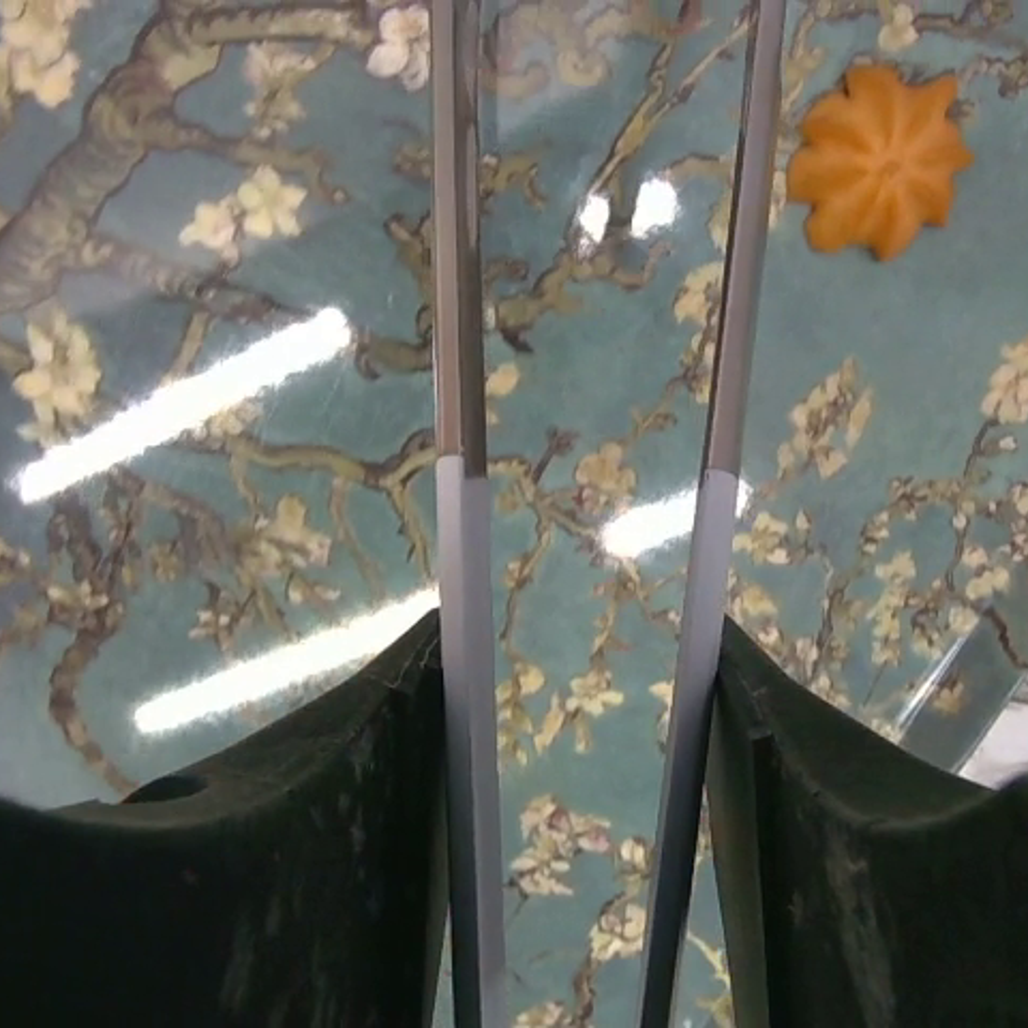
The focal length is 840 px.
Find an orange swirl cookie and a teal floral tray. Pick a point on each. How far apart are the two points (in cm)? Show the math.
Orange swirl cookie: at (879, 159), depth ≈ 19.3 cm
Teal floral tray: at (178, 187), depth ≈ 18.6 cm
Gap in the image plane ≈ 15.9 cm
Depth gap = 19.3 − 18.6 = 0.7 cm
Distance = √(gap in the image plane² + depth gap²) = √(15.9² + 0.7²) = 15.9 cm
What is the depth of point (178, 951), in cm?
5.4
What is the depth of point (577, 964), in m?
0.279
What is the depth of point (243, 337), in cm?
19.8
